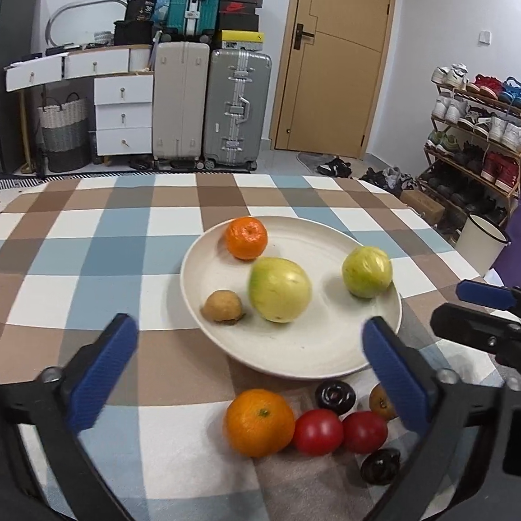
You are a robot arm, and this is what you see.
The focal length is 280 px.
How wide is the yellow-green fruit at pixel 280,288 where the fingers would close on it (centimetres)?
roughly 6 cm
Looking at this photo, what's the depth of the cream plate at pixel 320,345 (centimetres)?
roughly 25 cm
